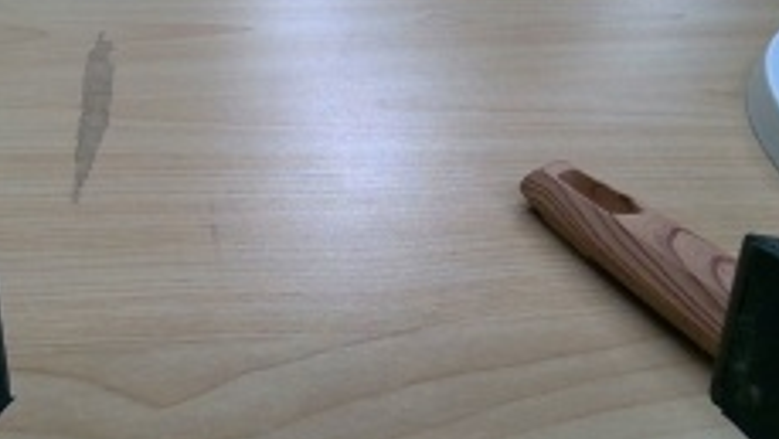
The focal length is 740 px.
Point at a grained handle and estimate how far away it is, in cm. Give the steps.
Position in the image: (671, 267)
Opposite edges: (613, 274), (660, 215)
Apparent size = √((660 - 613)² + (274 - 215)²) = 75 px
Actual size ≈ 1.8 cm
Distance = focal length · actual size / apparent size = 740 · 1.8 / 75 = 17.8 cm
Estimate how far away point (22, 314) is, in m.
0.164
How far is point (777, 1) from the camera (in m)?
0.311
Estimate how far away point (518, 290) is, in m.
0.176
